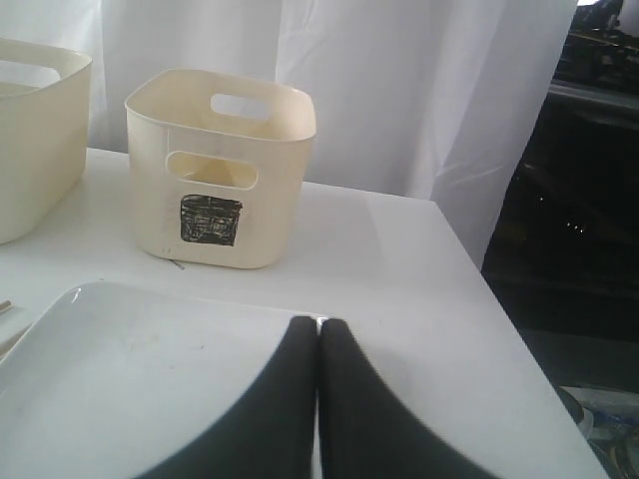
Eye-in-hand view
The gap between the jaw tips and the large white plate at (121, 379) is about 30 centimeters.
